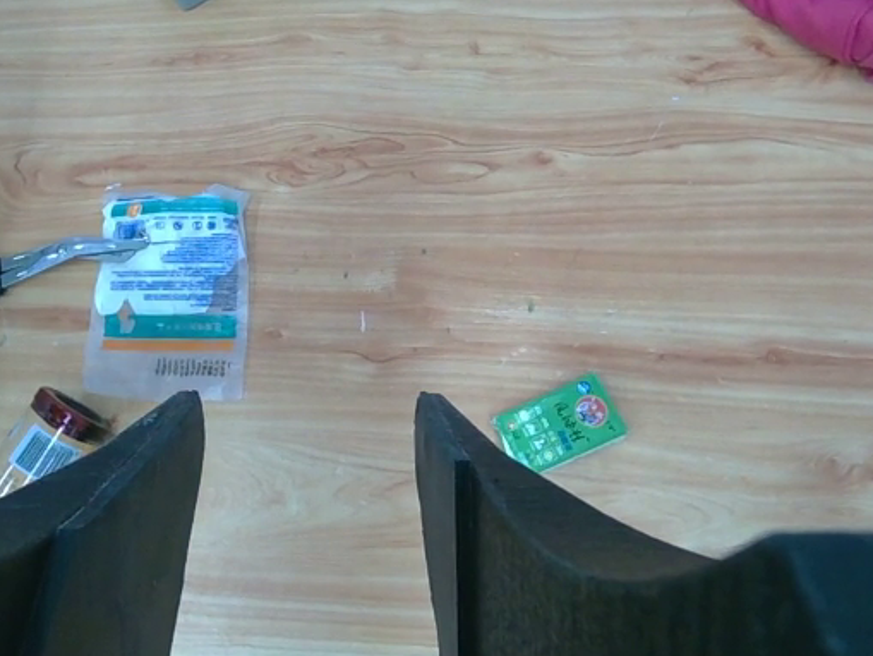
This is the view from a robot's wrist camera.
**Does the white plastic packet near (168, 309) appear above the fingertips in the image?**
yes

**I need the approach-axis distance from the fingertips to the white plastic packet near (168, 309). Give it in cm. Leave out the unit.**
19.6

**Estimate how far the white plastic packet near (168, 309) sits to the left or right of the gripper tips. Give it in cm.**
9.1 to the left

